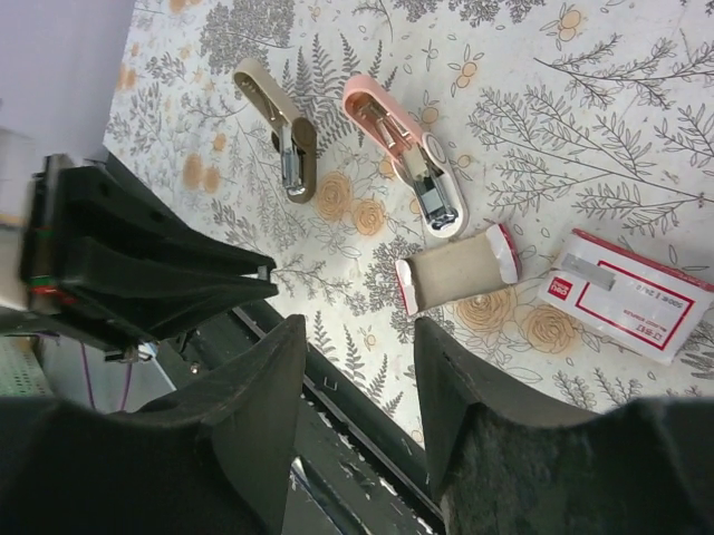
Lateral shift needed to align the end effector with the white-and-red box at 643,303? Right by 133 mm
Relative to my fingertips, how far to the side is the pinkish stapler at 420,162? Right by 37 mm
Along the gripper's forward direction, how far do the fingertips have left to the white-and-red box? Approx. 38 mm
